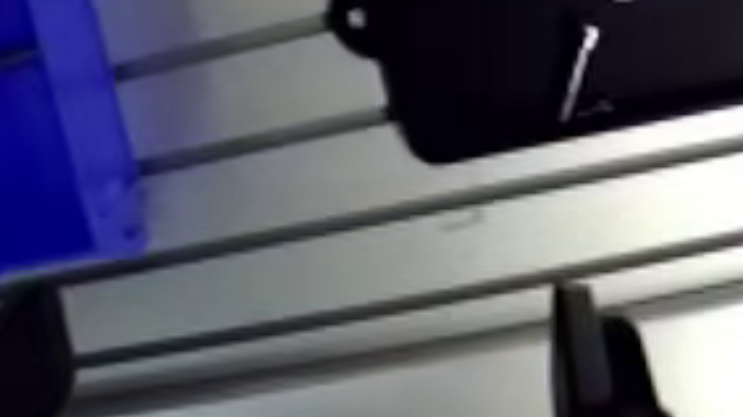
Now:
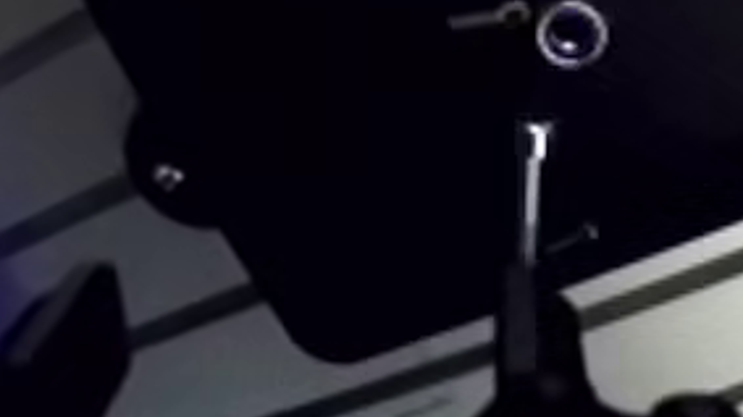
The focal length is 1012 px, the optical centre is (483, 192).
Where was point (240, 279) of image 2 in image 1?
[379, 101]
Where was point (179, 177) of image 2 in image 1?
[363, 20]
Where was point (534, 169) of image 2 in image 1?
[583, 55]
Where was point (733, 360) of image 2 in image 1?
[670, 224]
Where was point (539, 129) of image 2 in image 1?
[593, 30]
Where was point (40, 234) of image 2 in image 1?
[236, 48]
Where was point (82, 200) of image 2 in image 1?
[278, 30]
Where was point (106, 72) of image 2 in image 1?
out of view
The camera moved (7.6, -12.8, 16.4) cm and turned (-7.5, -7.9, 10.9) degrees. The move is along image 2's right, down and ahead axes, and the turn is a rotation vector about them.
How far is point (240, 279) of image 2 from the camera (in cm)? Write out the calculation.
In image 1: (379, 101)
Lens distortion: small
Without the rotation = (379, 101) rotated by (7.5, 7.9, -10.9) degrees = (489, -25)
Disparity in y = -25 − 279 = -304 px
Pixels from centre = -25 − 192 = -217 px
Depth = (focal length × move down − pixels from centre × move ahead) / disparity = (1012 × (-12.8) − (-217) × 16.4) / (-304) = (-12953.6 − (-3558.8)) / (-304) = -9394.8 / (-304) = 30.9 cm
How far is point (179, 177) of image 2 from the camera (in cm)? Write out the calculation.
In image 1: (363, 20)
Lens distortion: too large to triangulate
Depth by eye ≈ 28.4 cm
